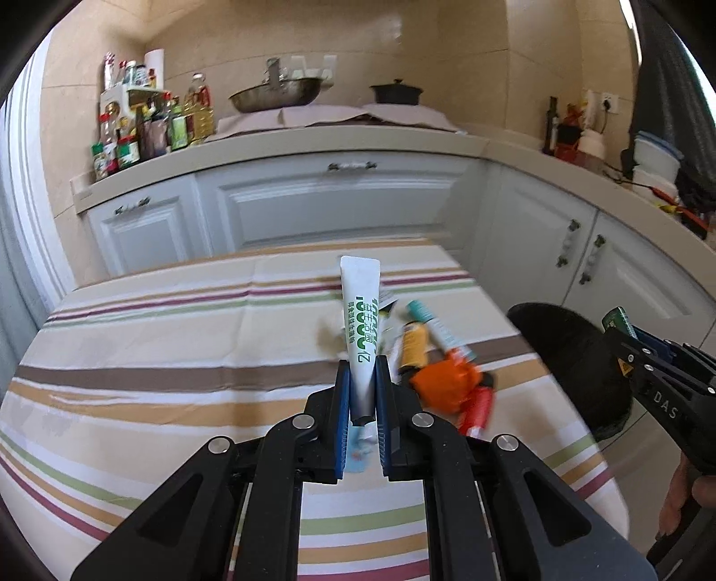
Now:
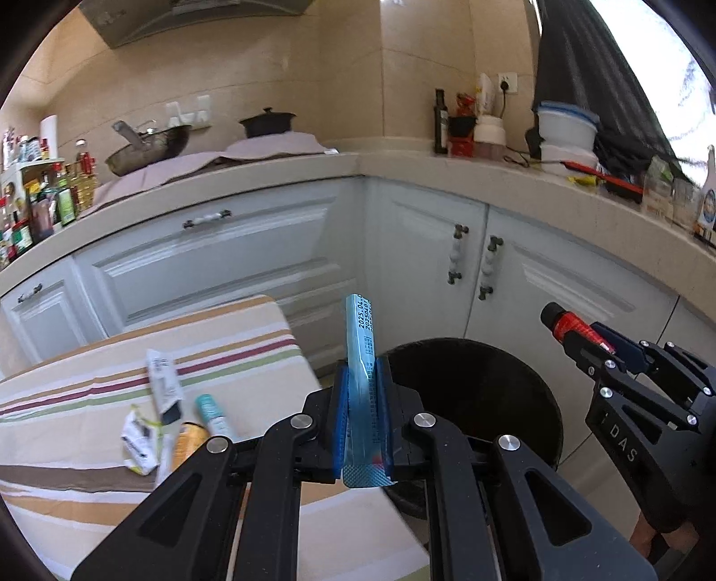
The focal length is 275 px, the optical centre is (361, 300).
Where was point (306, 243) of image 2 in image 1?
[431, 208]
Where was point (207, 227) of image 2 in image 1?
[349, 173]
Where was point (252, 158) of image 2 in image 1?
[396, 122]
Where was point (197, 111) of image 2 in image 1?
[321, 68]
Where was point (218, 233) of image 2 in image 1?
[357, 181]
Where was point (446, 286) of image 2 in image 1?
[552, 268]
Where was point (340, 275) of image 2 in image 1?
[451, 243]
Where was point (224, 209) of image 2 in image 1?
[370, 161]
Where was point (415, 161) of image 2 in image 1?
[543, 159]
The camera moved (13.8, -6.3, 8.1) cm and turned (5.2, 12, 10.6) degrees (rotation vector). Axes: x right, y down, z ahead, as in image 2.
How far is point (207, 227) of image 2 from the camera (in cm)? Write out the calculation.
Same point in image 1: (349, 173)
Lens distortion: too large to triangulate
Depth ≈ 54.4 cm
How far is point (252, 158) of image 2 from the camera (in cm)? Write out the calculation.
Same point in image 1: (396, 122)
Lens distortion: too large to triangulate
Depth ≈ 53.8 cm
